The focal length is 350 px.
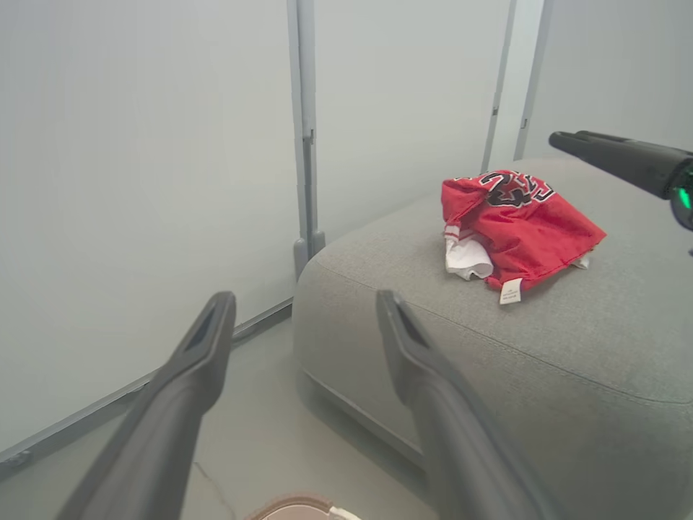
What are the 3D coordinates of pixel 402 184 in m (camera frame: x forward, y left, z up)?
(1.206, -0.185, 0.251)

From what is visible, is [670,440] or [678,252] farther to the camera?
[678,252]

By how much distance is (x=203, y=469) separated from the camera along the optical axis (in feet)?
1.92

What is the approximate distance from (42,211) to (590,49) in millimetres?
1577

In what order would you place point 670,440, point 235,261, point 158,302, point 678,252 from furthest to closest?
point 235,261, point 158,302, point 678,252, point 670,440

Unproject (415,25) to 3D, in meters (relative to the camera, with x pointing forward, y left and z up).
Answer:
(0.996, -0.188, 0.642)

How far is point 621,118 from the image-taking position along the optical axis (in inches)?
47.99

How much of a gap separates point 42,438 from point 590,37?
1.82 m

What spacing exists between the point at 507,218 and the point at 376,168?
649 mm

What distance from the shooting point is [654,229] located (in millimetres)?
611

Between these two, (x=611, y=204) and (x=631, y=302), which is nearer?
(x=631, y=302)

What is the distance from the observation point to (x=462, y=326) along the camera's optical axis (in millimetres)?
440

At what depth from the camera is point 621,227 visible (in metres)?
0.61

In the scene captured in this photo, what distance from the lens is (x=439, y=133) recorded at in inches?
50.21

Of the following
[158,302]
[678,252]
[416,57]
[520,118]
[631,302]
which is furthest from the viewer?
[520,118]

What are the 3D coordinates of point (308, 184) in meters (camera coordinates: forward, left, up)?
(0.898, 0.096, 0.192)

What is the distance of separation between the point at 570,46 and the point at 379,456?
1.43 metres

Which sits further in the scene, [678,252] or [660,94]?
[660,94]

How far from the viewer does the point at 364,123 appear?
977 mm

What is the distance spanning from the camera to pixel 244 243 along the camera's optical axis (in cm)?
79.2

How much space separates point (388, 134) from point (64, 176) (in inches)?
32.79

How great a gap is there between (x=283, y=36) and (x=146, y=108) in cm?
32.9

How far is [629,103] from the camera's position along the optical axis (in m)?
1.19
